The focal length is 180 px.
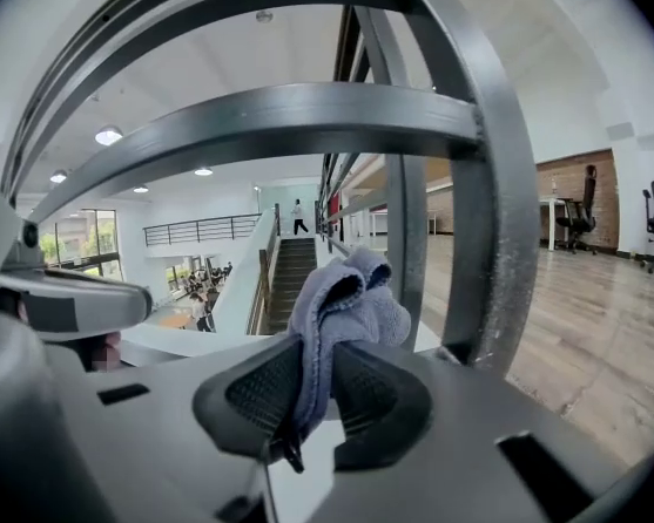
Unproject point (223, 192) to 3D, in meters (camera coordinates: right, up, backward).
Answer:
(-3.908, 2.579, -5.771)

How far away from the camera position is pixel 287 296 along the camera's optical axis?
171.23 inches

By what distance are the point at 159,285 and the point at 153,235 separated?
8.012 feet

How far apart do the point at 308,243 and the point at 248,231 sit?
2.32m

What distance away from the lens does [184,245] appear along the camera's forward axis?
225.36 inches

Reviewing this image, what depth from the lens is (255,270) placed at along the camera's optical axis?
12.085 ft

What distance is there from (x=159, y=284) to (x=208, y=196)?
494.8cm

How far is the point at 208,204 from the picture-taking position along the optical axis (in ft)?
18.93

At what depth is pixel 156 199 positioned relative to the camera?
5.40 meters

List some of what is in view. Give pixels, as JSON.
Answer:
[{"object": "cloth", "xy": [343, 306]}, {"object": "post", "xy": [477, 211]}]

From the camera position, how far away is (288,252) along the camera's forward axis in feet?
17.89

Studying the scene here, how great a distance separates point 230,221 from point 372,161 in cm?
632.8

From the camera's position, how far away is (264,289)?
4.04 m

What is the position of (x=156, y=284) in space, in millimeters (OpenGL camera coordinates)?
(-7791, -1212, -6140)

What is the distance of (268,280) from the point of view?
4344mm
